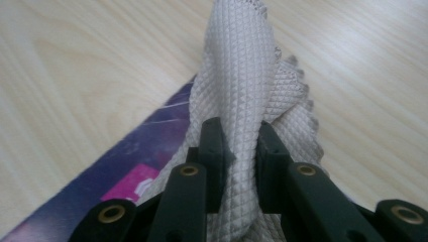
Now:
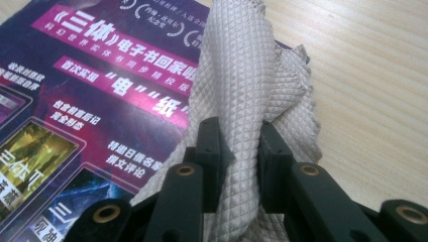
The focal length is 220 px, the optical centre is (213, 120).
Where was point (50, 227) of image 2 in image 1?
out of view
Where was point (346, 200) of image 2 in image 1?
on the gripper
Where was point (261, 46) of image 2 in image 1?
moved
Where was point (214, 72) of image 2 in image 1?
moved
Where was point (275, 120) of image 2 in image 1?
moved
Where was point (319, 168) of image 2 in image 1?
on the gripper
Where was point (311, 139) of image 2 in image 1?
moved
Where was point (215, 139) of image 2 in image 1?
on the gripper
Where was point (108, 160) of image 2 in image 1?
out of view
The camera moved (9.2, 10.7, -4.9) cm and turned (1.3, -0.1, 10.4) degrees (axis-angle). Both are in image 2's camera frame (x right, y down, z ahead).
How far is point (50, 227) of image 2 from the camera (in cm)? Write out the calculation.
Same point in image 1: out of view, so can't triangulate
Estimated depth: about 10.2 cm
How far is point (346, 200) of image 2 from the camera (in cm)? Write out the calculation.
Same point in image 1: it moves with the camera, so can't triangulate
Estimated depth: about 5.3 cm
